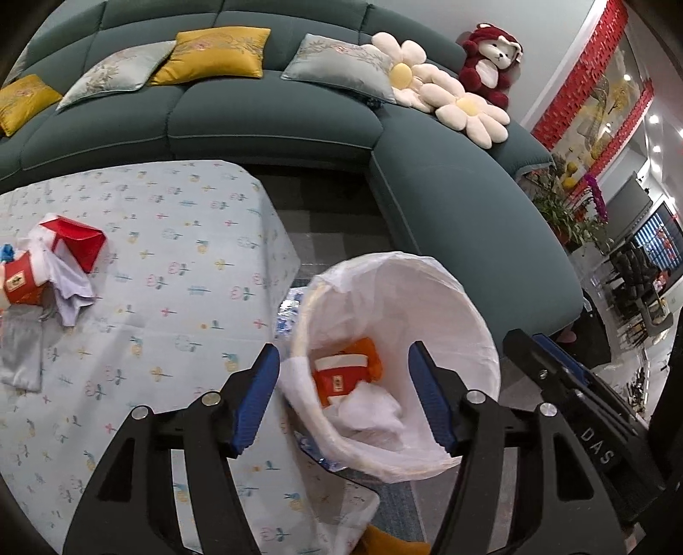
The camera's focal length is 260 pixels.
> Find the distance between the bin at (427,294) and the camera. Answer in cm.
34.7
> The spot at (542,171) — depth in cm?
119.8
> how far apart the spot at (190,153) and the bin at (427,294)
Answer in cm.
77.3
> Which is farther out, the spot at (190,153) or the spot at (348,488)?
spot at (190,153)
